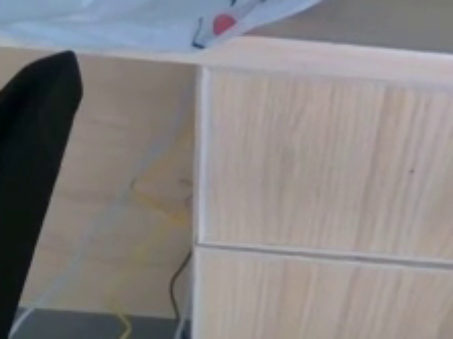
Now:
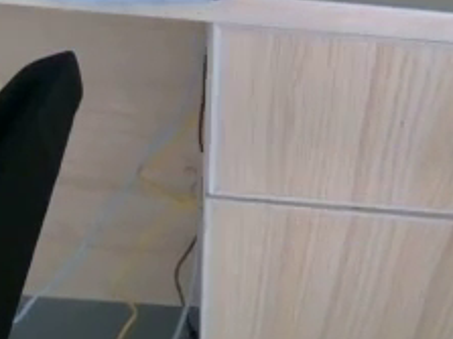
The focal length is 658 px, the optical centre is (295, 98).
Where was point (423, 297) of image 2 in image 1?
out of view
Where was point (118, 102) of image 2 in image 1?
[111, 114]
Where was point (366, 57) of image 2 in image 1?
[373, 102]
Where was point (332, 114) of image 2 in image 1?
[334, 161]
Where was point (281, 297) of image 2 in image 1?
out of view
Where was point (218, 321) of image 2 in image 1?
out of view
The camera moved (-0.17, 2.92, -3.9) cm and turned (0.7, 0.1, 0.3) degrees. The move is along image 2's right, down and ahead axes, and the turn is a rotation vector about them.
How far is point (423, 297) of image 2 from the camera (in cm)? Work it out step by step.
Match in image 1: out of view, so can't triangulate
Depth by eye: about 49.3 cm
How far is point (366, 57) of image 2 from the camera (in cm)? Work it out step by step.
Match in image 1: (373, 102)
Lens distortion: small
With the camera's turn undone = (373, 102) rotated by (-0.7, -0.1, -0.3) degrees = (372, 110)
Shift in y = 110 - 57 = 53 px
Pixels from centre = 110 - 98 = 12 px
Depth = (focal length * move down - pixels from centre * move ahead) / shift = (658 * 2.92 - 12 * (-3.9)) / 53 = (1921.36 - (-46.8)) / 53 = 1968.16 / 53 = 37.1 cm
